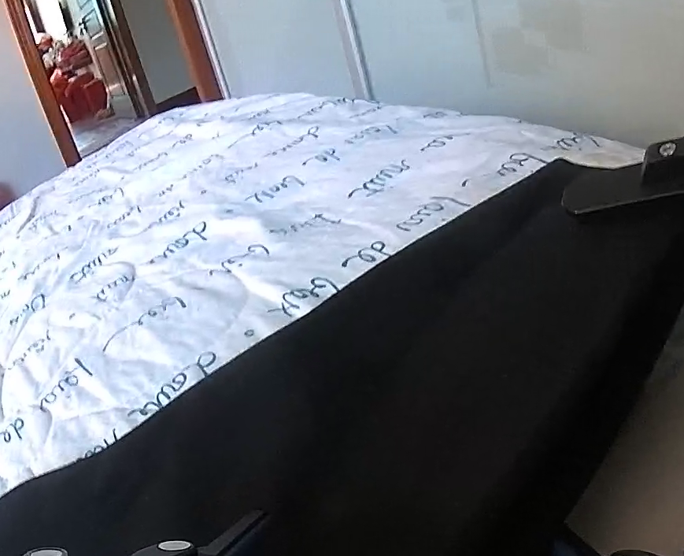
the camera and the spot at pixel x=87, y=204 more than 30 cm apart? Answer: yes
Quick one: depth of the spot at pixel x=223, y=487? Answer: 17.7 cm
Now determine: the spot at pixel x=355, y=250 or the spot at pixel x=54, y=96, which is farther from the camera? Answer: the spot at pixel x=54, y=96
